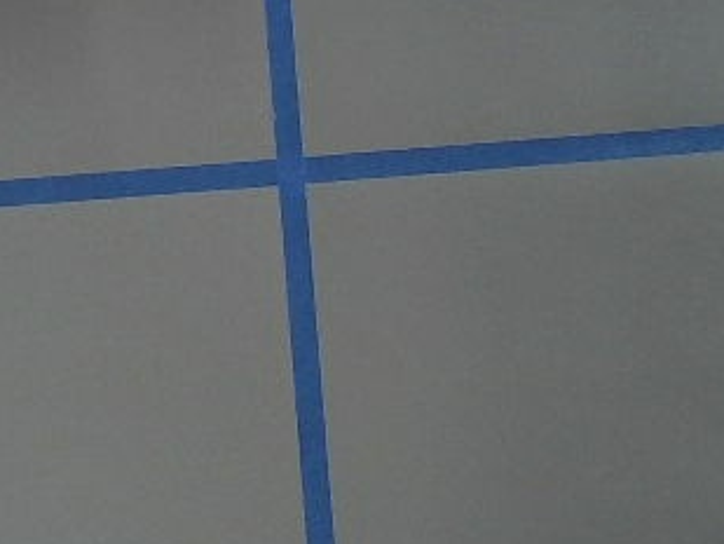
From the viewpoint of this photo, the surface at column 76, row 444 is 0.388 m away.
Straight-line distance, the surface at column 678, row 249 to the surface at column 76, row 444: 0.230 m.
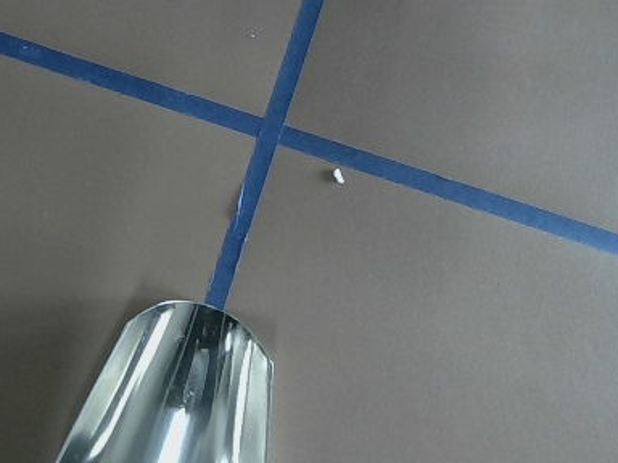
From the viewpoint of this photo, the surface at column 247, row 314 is 0.359 m away.
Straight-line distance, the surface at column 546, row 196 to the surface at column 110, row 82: 0.220 m.
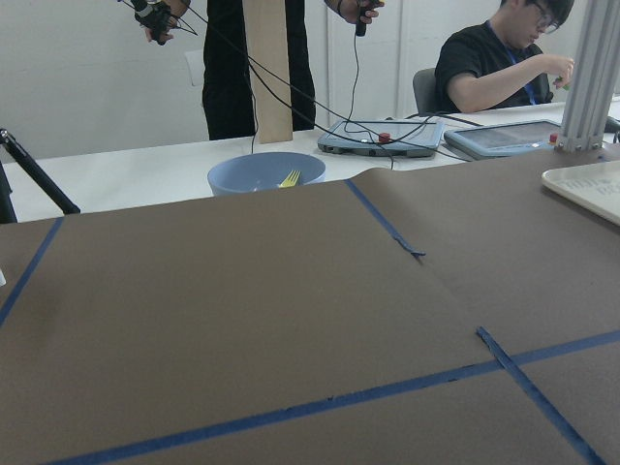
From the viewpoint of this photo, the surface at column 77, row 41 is 2.110 m away.
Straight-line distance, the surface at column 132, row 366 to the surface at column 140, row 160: 0.892 m.
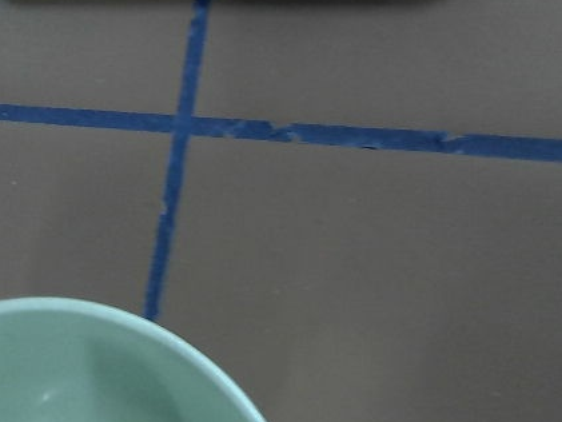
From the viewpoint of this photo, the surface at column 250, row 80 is 0.315 m away.
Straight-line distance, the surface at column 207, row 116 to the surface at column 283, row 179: 0.054 m.
